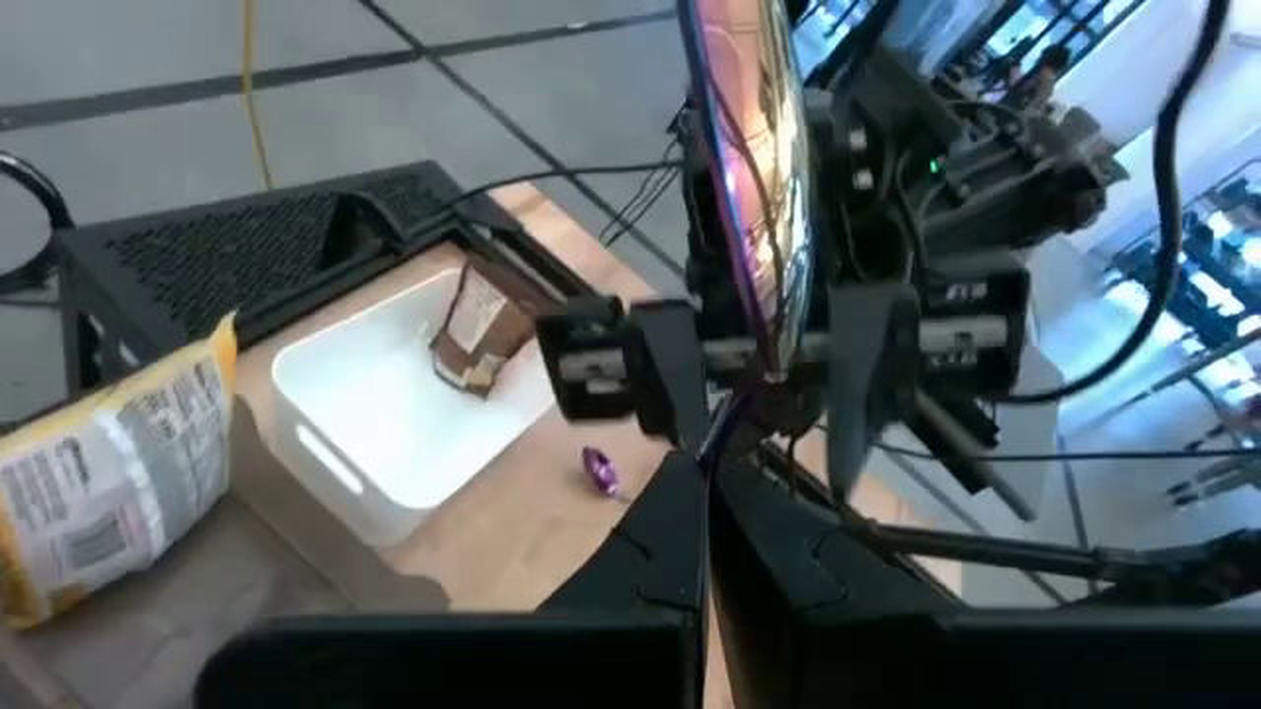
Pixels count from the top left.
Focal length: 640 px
The width across the brown packet works out to 6 cm.
Measured from the camera, the white bin is 49 cm away.
Looking through the camera, the brown packet is about 49 cm away.
